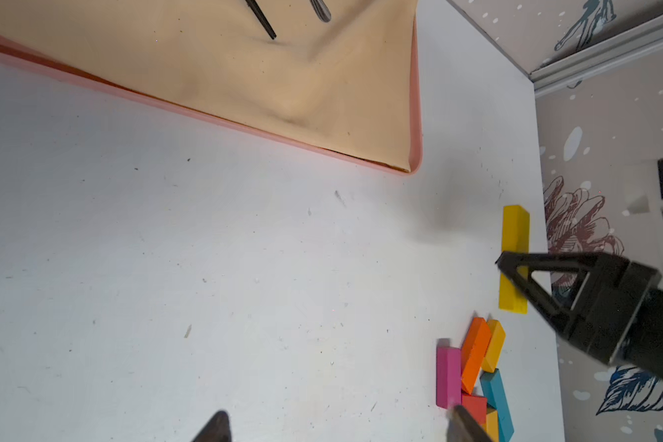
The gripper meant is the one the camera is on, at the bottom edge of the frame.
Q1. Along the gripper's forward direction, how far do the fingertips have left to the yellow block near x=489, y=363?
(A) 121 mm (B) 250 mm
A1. (B) 250 mm

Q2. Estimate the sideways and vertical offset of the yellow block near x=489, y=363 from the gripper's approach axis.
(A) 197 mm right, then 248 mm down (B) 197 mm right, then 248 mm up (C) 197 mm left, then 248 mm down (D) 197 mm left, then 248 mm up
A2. (A) 197 mm right, then 248 mm down

